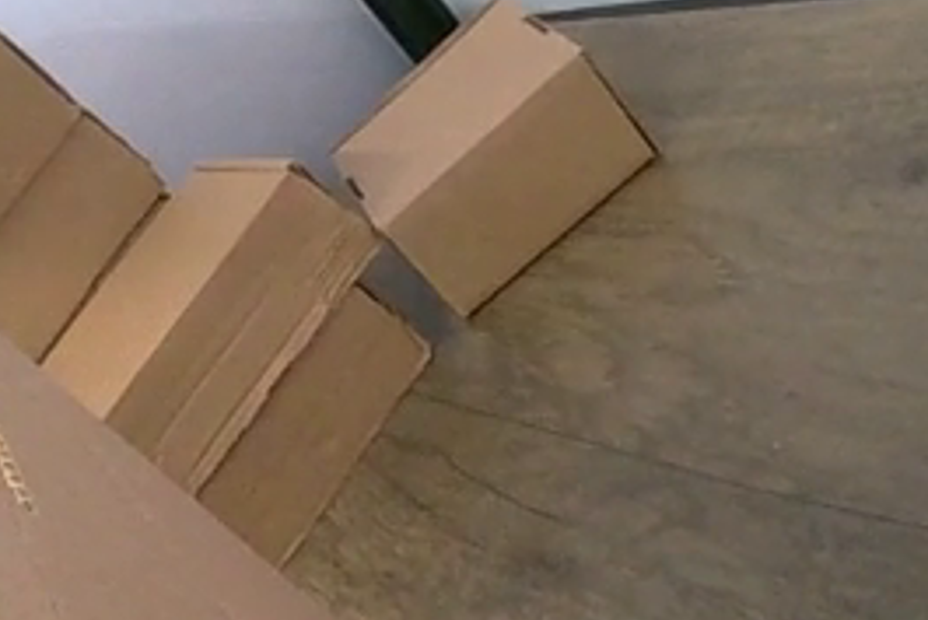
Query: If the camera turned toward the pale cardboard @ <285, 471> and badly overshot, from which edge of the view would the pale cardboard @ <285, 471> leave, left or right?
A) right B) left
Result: A) right
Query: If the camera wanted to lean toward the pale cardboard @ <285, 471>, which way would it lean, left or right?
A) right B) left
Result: B) left
